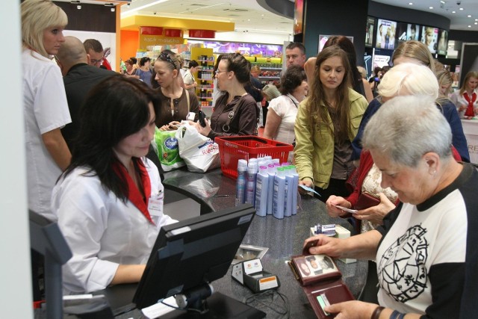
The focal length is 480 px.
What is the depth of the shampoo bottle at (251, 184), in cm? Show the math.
Edges: (253, 158), (249, 203)
True span ≈ 26.9 cm
Span in pixels = √((253 - 249)² + (203 - 158)²) = 45 px
Distance = focal length × true span / span in pixels = 480 × 26.9 / 45 = 286.9 cm
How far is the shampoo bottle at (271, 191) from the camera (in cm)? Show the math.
Edges: (272, 162), (270, 214)
True span ≈ 30.5 cm
Span in pixels = √((272 - 270)² + (214 - 162)²) = 52 px
Distance = focal length × true span / span in pixels = 480 × 30.5 / 52 = 281.5 cm
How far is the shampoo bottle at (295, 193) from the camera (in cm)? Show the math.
Edges: (294, 165), (294, 214)
True span ≈ 28.6 cm
Span in pixels = 214 - 165 = 49 px
Distance = focal length × true span / span in pixels = 480 × 28.6 / 49 = 280.2 cm
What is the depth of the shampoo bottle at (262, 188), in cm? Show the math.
Edges: (263, 165), (260, 216)
True span ≈ 29.5 cm
Span in pixels = √((263 - 260)² + (216 - 165)²) = 51 px
Distance = focal length × true span / span in pixels = 480 × 29.5 / 51 = 277.6 cm
